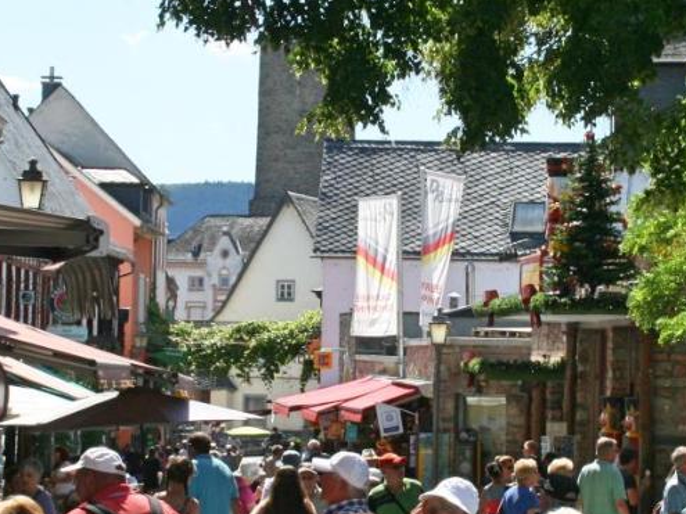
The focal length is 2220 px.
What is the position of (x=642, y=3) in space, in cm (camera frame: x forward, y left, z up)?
(1675, -224, 190)

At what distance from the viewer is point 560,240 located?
34.1 m

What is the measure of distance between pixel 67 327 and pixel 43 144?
865 inches

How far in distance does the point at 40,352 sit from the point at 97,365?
1.53ft

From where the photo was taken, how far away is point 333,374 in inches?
2938

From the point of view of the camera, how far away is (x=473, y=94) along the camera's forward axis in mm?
18536

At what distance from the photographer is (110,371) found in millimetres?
19938

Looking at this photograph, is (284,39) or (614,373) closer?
(284,39)

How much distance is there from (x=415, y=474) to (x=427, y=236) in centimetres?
688

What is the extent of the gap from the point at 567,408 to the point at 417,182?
35.0 meters

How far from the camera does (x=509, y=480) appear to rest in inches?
1016

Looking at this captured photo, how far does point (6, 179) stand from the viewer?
5403 cm

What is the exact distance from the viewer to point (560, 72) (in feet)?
58.0

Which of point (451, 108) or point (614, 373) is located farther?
point (614, 373)

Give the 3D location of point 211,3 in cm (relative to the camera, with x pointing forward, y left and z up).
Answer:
(1775, 105, 203)

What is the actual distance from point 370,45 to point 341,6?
540mm

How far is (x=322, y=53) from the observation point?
18.3 metres

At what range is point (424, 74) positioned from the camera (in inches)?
750

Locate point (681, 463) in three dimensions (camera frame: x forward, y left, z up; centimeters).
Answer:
(1868, -283, -173)

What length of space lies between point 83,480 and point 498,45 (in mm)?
9803
